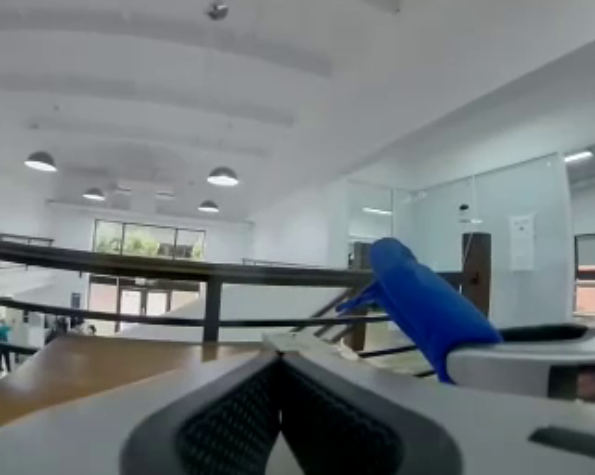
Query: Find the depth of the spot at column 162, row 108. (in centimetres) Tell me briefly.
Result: Around 388 cm.
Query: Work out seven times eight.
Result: 56
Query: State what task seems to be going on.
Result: It isn't clear, but a gripper appears to be working near a brown surface with a blue object close by.
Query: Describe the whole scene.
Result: The view looks up and across a bright, white-walled room with a high ceiling, hanging lamps and tall windows. A dark railing runs across the middle, with a brown surface in front of it at the left. Gripper jaws fill the bottom edge, and a rounded blue object is at the right beside another grey and black part.
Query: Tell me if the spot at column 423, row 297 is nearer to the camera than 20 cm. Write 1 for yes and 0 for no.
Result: 1
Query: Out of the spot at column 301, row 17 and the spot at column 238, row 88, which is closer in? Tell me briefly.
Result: The spot at column 301, row 17 is the nearer one.
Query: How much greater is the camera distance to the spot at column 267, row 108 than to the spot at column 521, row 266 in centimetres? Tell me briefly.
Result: Around 110 cm, I think.
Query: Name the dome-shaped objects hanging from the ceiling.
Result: Pendant lamps
